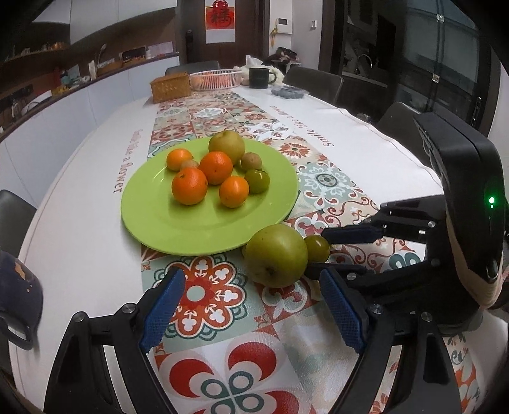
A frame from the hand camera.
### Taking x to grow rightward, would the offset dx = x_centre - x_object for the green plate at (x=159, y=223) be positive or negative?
Positive

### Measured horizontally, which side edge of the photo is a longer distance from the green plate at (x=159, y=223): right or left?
Right

